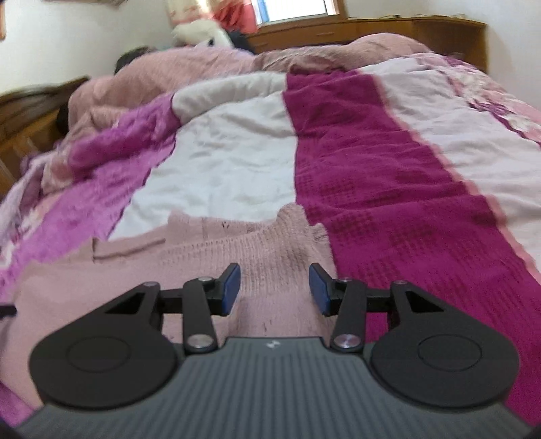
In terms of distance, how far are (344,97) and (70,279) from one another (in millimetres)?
530

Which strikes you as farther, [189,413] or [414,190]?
[414,190]

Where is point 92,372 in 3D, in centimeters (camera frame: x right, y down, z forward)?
(-4.1, 3.7, 3.6)

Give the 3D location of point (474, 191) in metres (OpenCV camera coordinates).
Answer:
(0.204, -0.018, 0.196)

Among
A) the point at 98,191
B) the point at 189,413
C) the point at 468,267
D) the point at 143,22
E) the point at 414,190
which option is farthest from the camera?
the point at 143,22

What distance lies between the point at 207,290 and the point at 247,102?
487 millimetres

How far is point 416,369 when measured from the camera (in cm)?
4.1

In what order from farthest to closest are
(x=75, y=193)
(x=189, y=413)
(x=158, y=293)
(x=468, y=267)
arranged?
(x=75, y=193)
(x=468, y=267)
(x=158, y=293)
(x=189, y=413)

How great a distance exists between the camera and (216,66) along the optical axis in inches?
36.42

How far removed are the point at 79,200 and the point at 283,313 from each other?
58.2cm

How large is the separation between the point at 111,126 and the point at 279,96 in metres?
0.661

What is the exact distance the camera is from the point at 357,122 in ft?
1.288

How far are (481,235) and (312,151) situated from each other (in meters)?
0.265

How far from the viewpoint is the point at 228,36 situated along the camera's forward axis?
68.91 inches

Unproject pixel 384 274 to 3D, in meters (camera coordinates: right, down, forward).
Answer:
(0.083, 0.049, 0.173)

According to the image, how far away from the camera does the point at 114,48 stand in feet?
5.937

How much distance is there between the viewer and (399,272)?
17.0 cm

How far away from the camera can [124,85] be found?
85.0 cm

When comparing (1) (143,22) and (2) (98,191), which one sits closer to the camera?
(2) (98,191)

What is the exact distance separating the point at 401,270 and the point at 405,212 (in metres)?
0.060

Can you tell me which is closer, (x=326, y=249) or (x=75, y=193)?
(x=326, y=249)

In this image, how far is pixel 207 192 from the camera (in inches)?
13.04

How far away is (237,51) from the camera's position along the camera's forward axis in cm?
97.8
